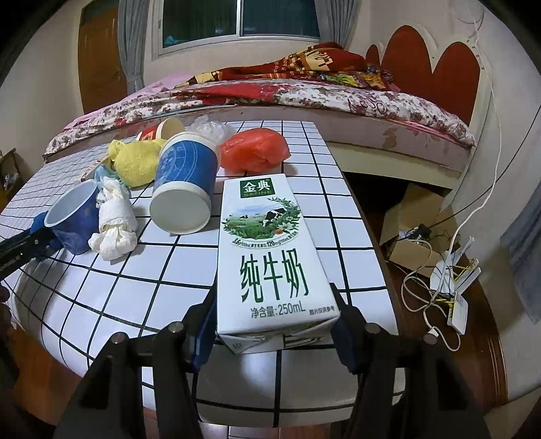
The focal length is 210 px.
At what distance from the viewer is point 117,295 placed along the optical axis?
124mm

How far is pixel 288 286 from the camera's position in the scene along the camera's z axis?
0.092m

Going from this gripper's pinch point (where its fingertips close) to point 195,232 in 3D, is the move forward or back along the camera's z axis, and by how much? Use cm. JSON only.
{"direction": "forward", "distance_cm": 4.6}

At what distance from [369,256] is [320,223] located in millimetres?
53

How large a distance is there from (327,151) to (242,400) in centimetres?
33.1

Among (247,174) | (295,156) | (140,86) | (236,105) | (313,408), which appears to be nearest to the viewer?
(313,408)

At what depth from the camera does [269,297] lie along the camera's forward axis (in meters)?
0.088

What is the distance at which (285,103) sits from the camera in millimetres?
473

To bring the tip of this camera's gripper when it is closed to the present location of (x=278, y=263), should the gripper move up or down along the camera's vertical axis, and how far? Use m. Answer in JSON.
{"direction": "up", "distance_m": 0.021}

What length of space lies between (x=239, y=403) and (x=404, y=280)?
741 millimetres

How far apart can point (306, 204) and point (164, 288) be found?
0.487 feet

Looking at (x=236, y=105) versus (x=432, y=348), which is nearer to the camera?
(x=432, y=348)

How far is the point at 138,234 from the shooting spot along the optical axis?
0.575ft

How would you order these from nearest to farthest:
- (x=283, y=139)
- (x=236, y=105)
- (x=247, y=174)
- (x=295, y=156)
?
(x=283, y=139) < (x=247, y=174) < (x=295, y=156) < (x=236, y=105)

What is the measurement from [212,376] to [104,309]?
103 mm

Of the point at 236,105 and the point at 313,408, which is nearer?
the point at 313,408

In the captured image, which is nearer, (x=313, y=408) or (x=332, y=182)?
(x=313, y=408)

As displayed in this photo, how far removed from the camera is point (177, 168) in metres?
0.149

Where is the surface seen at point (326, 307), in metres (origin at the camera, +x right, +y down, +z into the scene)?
(0.023, 0.032, 0.083)

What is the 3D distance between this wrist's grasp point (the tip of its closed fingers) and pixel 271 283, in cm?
3.8

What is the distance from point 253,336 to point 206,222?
11.2cm

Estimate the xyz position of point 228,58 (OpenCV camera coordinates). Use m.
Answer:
(-0.405, -1.598, 1.365)

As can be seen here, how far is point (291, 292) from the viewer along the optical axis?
89 millimetres

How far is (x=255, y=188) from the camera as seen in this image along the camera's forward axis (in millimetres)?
156

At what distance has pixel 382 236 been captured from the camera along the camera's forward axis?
2.436 ft

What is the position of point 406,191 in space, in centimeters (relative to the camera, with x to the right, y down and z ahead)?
(58.2, -18.2, 75.5)

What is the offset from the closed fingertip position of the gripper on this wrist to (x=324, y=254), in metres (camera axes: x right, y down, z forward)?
(0.038, -0.020, 0.026)
